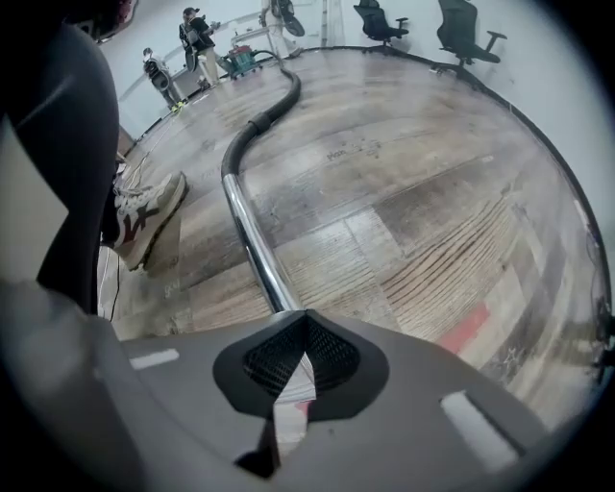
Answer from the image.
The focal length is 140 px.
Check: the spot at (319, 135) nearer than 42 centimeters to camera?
yes
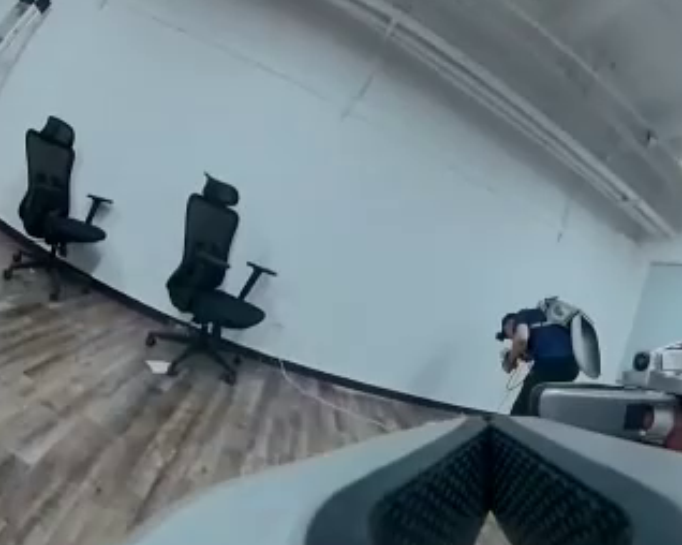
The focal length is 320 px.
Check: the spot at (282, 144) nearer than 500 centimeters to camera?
yes
